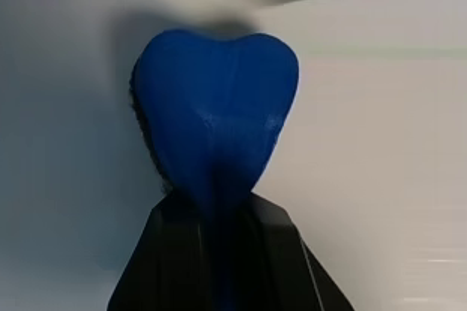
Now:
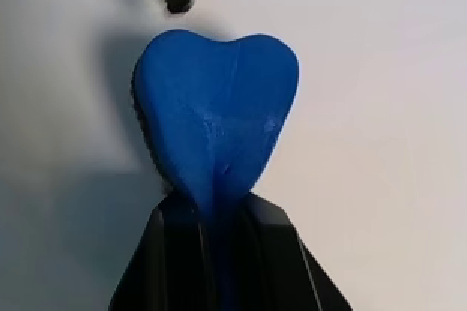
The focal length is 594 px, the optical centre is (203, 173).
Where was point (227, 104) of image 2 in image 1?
moved
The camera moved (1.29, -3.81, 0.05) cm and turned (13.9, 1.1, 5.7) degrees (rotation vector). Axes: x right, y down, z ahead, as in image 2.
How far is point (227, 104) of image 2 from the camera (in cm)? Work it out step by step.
Same point in image 1: it moved, so can't triangulate
Estimated depth ≈ 12.9 cm
